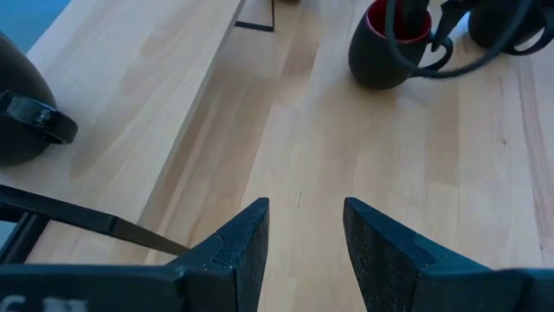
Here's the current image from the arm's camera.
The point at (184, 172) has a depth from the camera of 389 mm.
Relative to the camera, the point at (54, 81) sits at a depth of 274 mm.
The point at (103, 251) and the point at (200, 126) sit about 205 mm from each other.
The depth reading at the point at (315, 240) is 348 mm.
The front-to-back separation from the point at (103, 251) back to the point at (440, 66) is 111 mm.
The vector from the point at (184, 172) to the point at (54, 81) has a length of 175 mm.
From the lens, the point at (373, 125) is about 417 mm away.
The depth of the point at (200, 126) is 419 mm.
